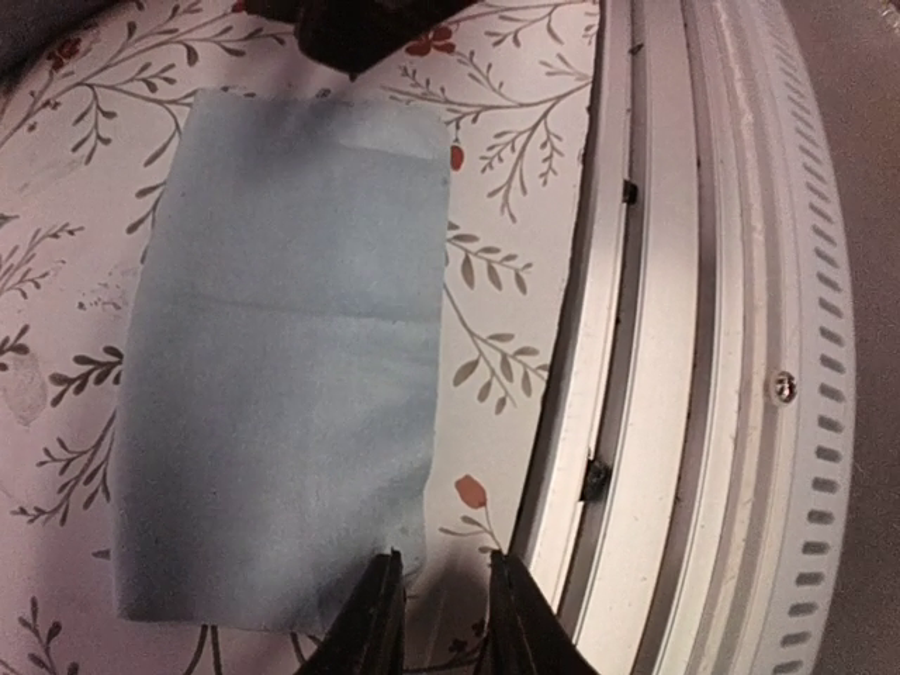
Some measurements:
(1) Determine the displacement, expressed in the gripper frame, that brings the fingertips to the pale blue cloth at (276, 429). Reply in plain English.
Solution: That's 0.038 m left, 0.024 m up and 0.019 m forward.
